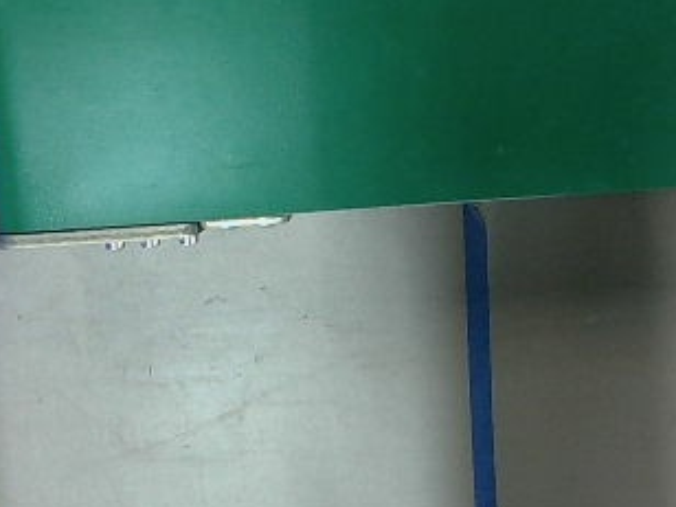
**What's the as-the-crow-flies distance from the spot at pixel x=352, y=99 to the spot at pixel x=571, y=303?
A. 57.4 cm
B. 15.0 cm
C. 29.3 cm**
B.

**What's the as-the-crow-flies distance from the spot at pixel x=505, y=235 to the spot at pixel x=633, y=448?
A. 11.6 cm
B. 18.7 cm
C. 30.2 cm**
A.

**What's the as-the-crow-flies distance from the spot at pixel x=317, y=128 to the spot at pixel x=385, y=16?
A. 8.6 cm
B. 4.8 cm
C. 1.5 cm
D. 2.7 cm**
B.

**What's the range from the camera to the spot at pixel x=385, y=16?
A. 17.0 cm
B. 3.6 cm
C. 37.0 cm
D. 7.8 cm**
C.

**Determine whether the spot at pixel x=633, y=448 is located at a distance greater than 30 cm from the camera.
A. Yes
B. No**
A.

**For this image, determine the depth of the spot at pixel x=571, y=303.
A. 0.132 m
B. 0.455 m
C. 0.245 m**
B.

